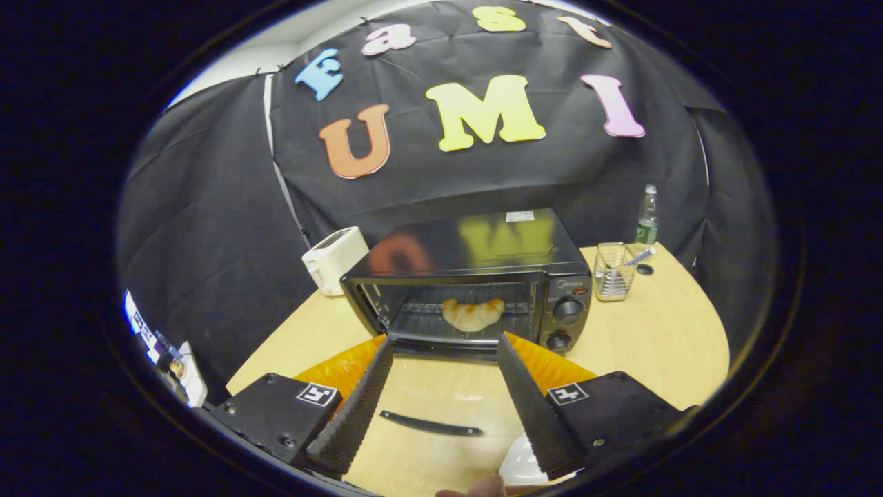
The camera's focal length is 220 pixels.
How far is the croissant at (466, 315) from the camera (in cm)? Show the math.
Actual span ≈ 9.4 cm
Edges: (442, 315), (501, 315)
Span in the image = 501 - 442 = 59 px
Depth = focal length * actual span / span in the image = 220 * 9.4 / 59 = 35.1 cm
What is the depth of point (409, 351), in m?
0.318
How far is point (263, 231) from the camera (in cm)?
65.7
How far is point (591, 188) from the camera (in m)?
0.589
